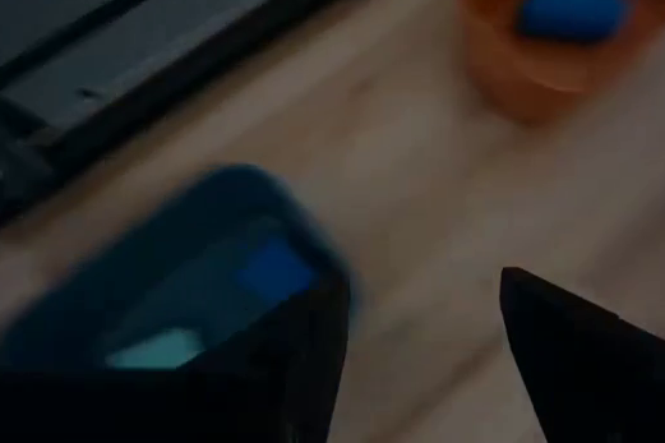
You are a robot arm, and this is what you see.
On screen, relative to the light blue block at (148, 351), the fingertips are higher.
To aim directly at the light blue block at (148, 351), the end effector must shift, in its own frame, down.
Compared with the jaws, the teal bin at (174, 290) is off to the left.
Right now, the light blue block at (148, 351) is 20.2 cm from the gripper tips.
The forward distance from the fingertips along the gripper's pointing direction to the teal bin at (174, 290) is 11.6 cm.
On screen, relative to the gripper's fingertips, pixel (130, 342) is lower.
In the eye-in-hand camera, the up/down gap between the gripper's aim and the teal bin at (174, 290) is 6.7 cm down.
